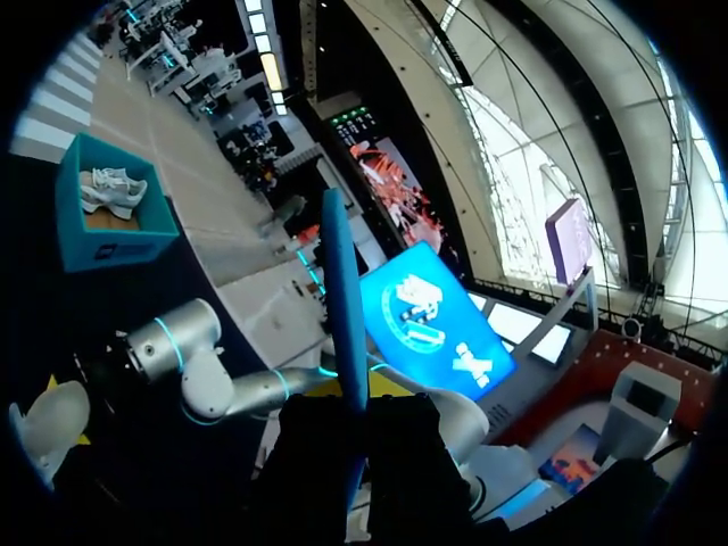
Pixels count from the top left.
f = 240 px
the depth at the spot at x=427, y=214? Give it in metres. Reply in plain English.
It's 7.27 metres away.
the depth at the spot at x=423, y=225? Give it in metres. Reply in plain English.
It's 7.33 metres away.
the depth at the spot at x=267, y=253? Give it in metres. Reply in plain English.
It's 5.04 metres away.
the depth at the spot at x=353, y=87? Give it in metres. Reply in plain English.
It's 5.82 metres away.
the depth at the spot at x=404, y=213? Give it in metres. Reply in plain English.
It's 7.27 metres away.
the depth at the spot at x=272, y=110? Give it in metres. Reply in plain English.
It's 5.68 metres away.
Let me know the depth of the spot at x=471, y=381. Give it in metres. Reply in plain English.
1.22 metres.
